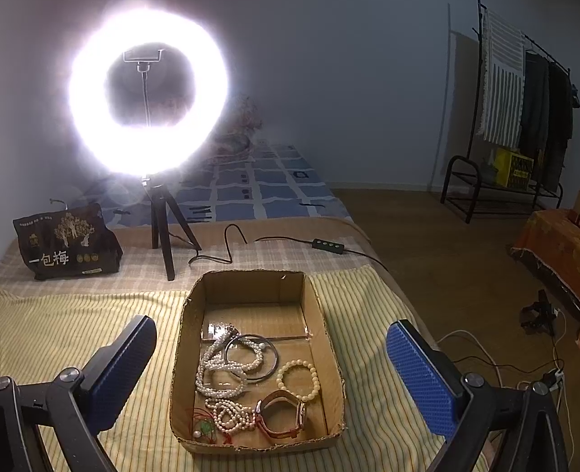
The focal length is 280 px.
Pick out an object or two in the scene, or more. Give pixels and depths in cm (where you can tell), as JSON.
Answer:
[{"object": "blue patterned quilt", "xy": [267, 188], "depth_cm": 98.1}, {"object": "bead bracelet", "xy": [297, 381]}, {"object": "ring light", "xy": [149, 95]}, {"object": "yellow striped cloth", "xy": [41, 329], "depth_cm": 32.1}, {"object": "dark snack bag", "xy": [66, 245], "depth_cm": 43.2}, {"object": "metal bangle", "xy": [267, 367]}]

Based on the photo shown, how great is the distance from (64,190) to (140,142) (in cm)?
71.4

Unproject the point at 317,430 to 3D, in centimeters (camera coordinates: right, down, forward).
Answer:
(3.6, 22.2, 26.2)

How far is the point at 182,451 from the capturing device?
225mm

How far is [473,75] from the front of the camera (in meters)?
1.60

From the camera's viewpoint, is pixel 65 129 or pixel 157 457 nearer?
pixel 157 457

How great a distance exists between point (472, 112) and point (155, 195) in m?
2.37

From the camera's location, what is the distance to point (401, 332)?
10.0 cm

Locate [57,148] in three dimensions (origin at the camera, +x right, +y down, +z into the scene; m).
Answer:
(-0.852, -0.327, 0.723)

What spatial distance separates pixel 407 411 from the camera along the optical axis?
28.3 centimetres

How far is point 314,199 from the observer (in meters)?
0.91

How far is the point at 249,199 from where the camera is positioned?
89.0 centimetres

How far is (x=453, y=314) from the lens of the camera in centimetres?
90.2

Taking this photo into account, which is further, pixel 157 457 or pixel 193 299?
pixel 193 299

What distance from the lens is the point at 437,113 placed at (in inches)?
68.92

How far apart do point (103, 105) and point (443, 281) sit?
129.3 centimetres

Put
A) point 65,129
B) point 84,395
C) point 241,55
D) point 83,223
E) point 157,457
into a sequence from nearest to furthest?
point 84,395 → point 157,457 → point 83,223 → point 65,129 → point 241,55

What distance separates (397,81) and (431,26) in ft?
1.92
